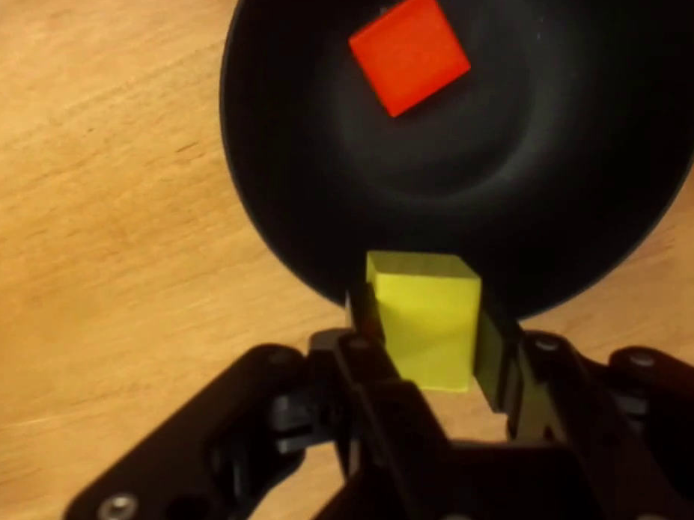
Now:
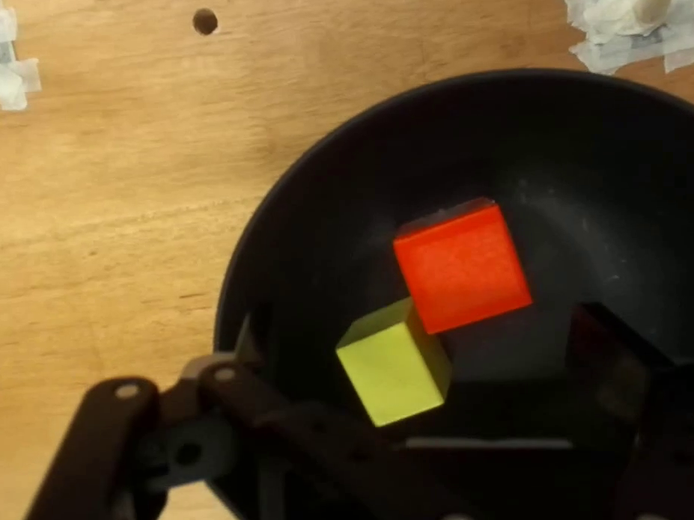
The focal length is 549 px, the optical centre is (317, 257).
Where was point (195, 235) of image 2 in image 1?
[177, 89]
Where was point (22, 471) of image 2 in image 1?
[77, 346]
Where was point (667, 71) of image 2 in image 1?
out of view
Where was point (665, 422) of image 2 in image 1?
on the gripper
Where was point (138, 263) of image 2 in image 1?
[133, 129]
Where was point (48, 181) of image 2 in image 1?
[32, 71]
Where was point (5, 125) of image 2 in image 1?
out of view
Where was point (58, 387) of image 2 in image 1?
[90, 262]
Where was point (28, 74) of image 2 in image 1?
out of view
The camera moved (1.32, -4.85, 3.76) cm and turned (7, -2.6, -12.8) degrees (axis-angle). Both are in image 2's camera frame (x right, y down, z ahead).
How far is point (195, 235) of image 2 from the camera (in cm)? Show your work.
Same point in image 1: (177, 89)
Lens distortion: small
Corrected for the turn = (177, 89) rotated by (-7, 2.6, 12.8) degrees = (239, 138)
Parallax in y = 138 - 235 = -97 px
Pixels from centre = 138 - 257 = -119 px
Depth = (focal length * move down - pixels from centre * move ahead) / parallax = (549 * (-4.85) - (-119) * 3.76) / (-97) = (-2662.65 - (-447.44)) / (-97) = -2215.21 / (-97) = 22.8 cm
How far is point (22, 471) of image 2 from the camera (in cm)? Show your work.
Same point in image 1: (77, 346)
Lens distortion: small
Corrected for the turn = (77, 346) rotated by (-7, 2.6, 12.8) degrees = (80, 360)
Parallax in y = 360 - 471 = -111 px
Pixels from centre = 360 - 257 = 103 px
Depth = (focal length * move down - pixels from centre * move ahead) / parallax = (549 * (-4.85) - 103 * 3.76) / (-111) = (-2662.65 - 387.28) / (-111) = -3049.93 / (-111) = 27.5 cm
